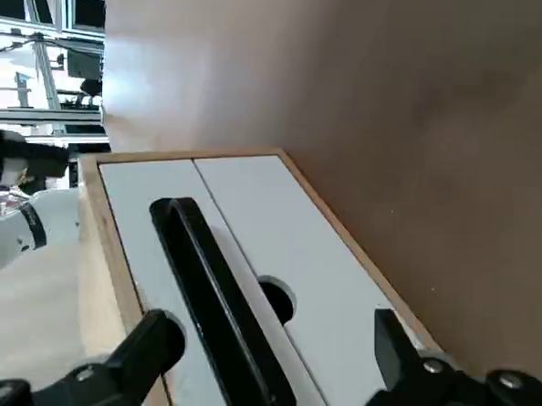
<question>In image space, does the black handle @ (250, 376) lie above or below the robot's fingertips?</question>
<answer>Below</answer>
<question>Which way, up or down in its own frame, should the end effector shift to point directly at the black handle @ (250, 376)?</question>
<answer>Down</answer>
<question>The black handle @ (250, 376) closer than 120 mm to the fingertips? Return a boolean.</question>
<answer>True</answer>
